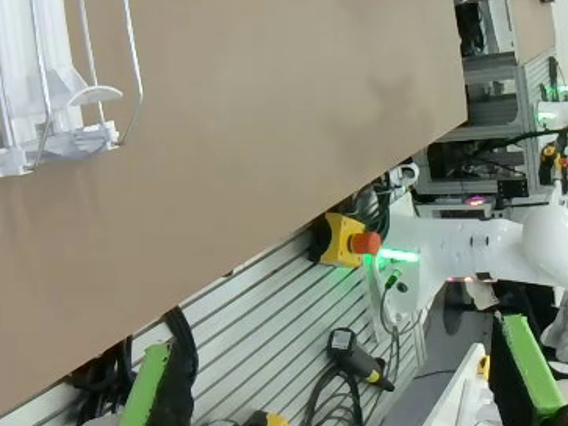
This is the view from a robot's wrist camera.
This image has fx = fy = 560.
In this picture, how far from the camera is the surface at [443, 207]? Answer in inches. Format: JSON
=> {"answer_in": 119.1}
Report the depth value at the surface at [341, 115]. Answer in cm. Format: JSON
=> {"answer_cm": 72.0}
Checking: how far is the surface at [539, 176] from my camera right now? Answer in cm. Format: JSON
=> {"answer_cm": 262.2}
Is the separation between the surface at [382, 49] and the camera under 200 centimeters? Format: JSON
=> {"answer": true}
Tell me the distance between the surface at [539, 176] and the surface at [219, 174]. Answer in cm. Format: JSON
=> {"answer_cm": 247.8}
